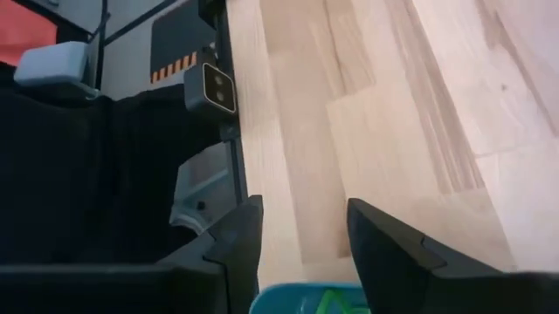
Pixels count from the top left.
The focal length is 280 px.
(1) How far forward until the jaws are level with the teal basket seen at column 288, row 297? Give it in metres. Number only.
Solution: 0.056
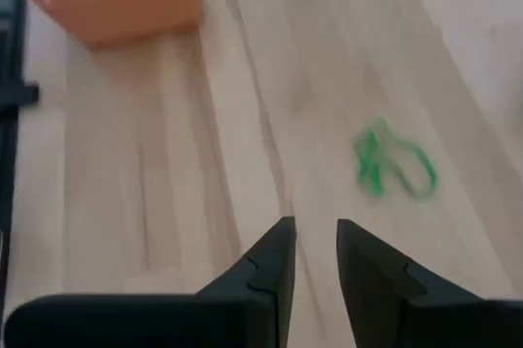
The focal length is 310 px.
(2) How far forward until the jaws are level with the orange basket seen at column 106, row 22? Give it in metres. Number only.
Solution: 0.231
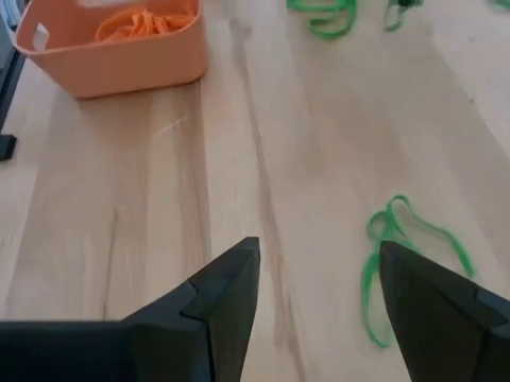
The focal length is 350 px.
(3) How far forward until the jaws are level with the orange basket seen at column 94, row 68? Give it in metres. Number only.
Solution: 0.210
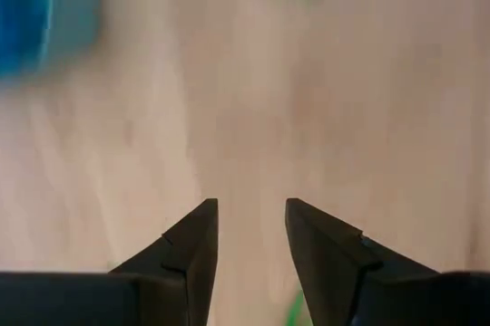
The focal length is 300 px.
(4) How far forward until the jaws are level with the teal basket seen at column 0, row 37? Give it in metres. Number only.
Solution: 0.122
